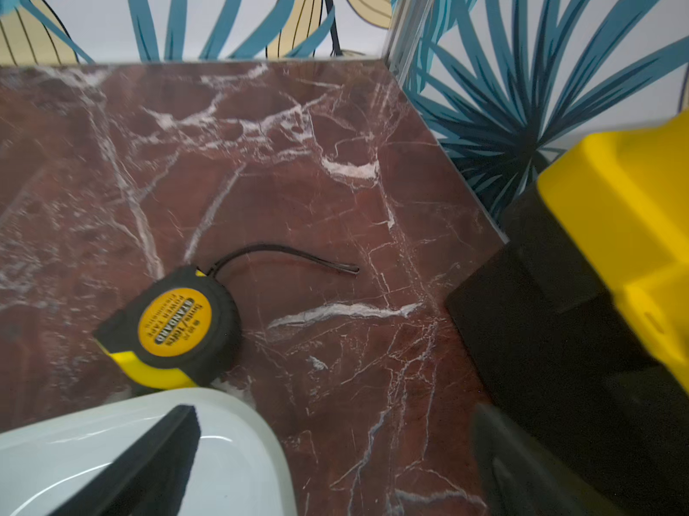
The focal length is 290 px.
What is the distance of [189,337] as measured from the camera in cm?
17.0

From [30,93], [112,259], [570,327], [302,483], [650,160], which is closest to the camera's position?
[650,160]

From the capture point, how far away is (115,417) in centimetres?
12.3

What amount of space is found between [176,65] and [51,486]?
38.0cm

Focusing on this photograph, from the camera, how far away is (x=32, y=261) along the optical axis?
8.00 inches

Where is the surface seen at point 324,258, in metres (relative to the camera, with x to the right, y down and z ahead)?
(-0.019, 0.000, 0.257)

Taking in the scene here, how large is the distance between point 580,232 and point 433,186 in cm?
20.6

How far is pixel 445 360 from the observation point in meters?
0.238

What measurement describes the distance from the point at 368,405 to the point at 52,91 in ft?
1.337

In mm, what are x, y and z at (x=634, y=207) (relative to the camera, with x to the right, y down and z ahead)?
(112, -18, 118)

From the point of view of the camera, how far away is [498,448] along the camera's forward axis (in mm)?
84

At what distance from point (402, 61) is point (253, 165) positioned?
32.3 centimetres

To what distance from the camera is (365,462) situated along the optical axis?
193 millimetres

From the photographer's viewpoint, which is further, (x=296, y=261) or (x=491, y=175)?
(x=491, y=175)

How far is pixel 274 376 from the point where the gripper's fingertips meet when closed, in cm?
12.2

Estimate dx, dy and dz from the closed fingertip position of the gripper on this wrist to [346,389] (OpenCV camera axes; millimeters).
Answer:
(4, 39, 116)

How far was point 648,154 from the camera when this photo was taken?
12.0cm

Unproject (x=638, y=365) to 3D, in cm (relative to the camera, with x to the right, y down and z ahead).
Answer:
(12.1, 4.1, 12.5)

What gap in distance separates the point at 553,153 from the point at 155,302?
382 millimetres

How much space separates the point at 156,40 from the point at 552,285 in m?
0.464

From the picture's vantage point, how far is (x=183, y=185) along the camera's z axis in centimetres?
26.0

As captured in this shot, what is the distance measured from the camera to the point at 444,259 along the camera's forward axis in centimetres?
28.5

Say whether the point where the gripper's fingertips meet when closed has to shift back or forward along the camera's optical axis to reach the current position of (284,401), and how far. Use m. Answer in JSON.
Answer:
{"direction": "forward", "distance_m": 0.103}

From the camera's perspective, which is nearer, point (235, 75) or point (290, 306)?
point (290, 306)

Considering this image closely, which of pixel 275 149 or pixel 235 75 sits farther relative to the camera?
pixel 235 75

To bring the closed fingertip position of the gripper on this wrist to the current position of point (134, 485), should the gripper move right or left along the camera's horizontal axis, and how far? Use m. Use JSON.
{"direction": "left", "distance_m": 0.045}

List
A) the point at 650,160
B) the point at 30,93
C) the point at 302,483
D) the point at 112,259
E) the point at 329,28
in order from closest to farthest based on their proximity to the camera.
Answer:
the point at 650,160 → the point at 302,483 → the point at 112,259 → the point at 30,93 → the point at 329,28
